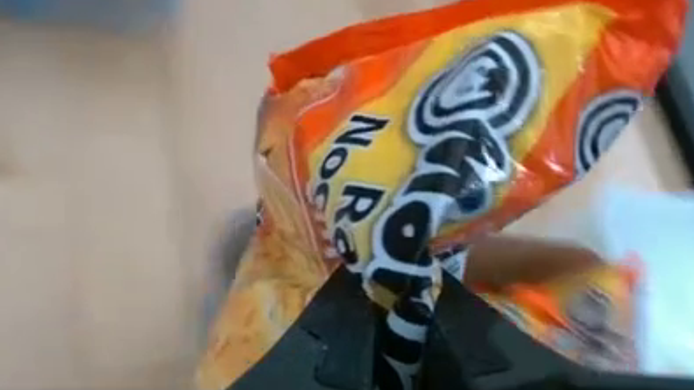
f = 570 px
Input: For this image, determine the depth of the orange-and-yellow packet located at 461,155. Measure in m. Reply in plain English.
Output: 0.094 m or so.
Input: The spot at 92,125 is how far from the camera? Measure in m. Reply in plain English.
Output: Roughly 0.294 m.
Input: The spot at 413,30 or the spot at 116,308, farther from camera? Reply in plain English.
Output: The spot at 116,308 is the more distant one.
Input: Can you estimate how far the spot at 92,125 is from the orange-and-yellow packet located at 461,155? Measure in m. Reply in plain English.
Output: roughly 0.254 m
